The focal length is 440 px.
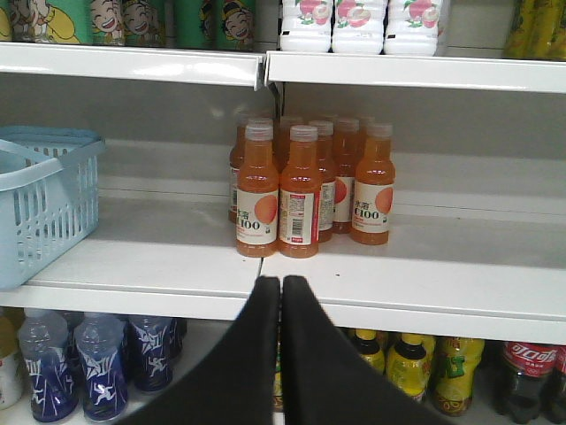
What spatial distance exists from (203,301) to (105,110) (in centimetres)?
48.4

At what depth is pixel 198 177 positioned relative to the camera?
885 millimetres

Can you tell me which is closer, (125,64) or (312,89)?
(125,64)

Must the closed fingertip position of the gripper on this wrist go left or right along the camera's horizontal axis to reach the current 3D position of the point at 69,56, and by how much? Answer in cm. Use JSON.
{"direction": "left", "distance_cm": 22.4}

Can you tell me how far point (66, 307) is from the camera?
0.57 metres

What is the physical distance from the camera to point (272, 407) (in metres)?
0.06

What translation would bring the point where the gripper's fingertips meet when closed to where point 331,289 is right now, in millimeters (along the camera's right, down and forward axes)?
(68, 92, 467)

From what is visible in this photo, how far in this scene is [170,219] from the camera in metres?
0.80

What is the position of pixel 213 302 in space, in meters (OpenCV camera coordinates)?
(-0.086, 0.134, 0.566)

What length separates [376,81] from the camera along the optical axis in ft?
1.50

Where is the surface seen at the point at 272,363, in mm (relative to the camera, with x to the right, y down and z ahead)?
(-1, 29, 77)

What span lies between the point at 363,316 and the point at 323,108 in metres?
0.43

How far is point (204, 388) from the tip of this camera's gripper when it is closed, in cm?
5.5

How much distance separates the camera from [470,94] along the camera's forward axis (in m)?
0.80

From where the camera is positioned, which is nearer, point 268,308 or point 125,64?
point 268,308

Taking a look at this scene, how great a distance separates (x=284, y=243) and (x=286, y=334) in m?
0.58

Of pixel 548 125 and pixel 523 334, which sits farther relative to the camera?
pixel 548 125

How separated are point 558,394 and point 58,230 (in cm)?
83.9

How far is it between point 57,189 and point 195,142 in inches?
12.30

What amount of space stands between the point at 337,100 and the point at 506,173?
1.152 feet

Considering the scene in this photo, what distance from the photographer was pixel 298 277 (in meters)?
0.11

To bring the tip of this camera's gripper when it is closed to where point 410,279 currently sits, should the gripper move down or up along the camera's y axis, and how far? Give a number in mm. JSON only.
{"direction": "down", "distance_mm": 84}

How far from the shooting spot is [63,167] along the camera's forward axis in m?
0.59

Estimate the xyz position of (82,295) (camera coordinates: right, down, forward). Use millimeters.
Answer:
(-254, 124, 568)

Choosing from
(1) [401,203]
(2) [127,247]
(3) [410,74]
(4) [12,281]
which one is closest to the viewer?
(3) [410,74]

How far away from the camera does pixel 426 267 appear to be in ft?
2.16

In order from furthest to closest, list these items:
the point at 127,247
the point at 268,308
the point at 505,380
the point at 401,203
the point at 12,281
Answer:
the point at 401,203 > the point at 505,380 > the point at 127,247 > the point at 12,281 > the point at 268,308
